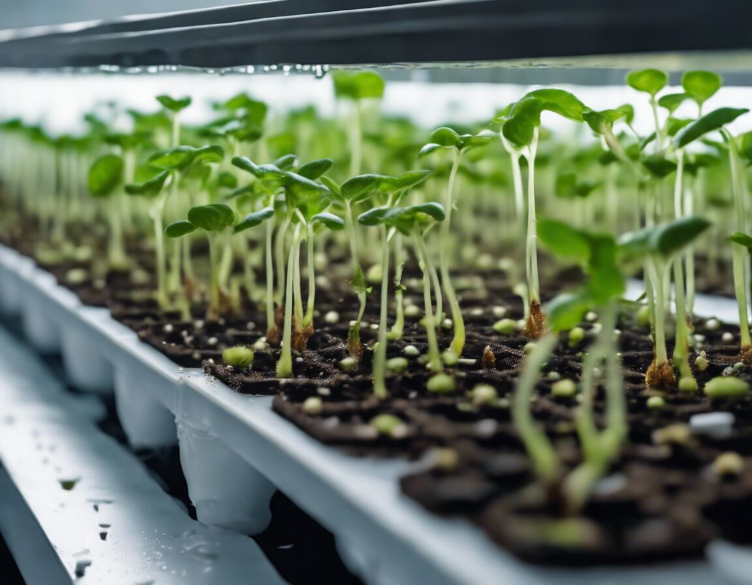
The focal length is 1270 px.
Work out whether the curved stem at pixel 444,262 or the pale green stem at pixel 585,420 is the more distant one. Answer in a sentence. Of the curved stem at pixel 444,262 and the pale green stem at pixel 585,420, the more distant from the viewpoint is the curved stem.
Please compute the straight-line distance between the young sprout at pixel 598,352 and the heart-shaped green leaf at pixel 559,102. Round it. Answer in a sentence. From the young sprout at pixel 598,352 to the heart-shaped green leaf at pixel 559,102 it is 8 cm.
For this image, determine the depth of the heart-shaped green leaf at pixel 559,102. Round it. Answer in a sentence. In this image, the depth of the heart-shaped green leaf at pixel 559,102 is roughly 29 cm.
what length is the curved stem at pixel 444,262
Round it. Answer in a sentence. The overall length of the curved stem at pixel 444,262 works out to 5 cm.
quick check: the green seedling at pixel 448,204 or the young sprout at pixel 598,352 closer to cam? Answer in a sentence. Of the green seedling at pixel 448,204 and the young sprout at pixel 598,352, the camera is closer to the young sprout.
